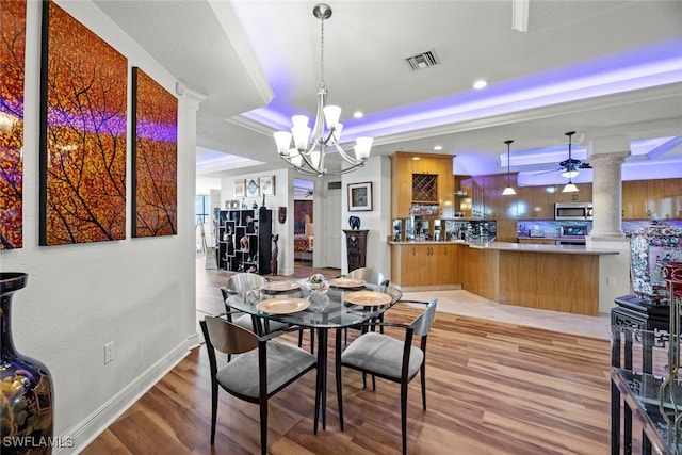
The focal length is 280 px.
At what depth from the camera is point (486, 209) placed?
764 centimetres

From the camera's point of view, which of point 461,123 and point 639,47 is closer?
point 639,47

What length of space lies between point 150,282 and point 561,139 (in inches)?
219

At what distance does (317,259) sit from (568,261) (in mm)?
5486

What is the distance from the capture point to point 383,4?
6.43 feet

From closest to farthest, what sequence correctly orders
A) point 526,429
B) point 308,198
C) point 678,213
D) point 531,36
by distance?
point 526,429
point 531,36
point 678,213
point 308,198

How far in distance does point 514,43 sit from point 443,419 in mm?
2961

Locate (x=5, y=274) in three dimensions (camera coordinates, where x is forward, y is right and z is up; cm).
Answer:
(102, -121, -17)

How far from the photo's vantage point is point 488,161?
21.3 ft

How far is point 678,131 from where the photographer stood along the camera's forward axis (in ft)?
12.0

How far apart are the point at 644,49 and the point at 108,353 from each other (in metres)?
4.82

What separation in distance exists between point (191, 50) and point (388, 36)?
60.6 inches

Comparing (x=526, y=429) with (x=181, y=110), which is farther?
(x=181, y=110)

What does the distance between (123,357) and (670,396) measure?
9.27 ft

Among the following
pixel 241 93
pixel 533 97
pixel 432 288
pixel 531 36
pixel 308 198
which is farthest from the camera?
pixel 308 198

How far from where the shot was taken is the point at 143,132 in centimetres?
210

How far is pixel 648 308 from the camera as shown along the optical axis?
52.2 inches

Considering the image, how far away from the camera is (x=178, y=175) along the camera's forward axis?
2654 millimetres

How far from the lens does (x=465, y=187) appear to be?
25.8 ft

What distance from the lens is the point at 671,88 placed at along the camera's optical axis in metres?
2.72

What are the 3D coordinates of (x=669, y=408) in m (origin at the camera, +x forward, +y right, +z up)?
(0.99, 1.15, -0.64)

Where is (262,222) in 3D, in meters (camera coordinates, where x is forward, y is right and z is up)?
(6.84, -1.90, 0.13)
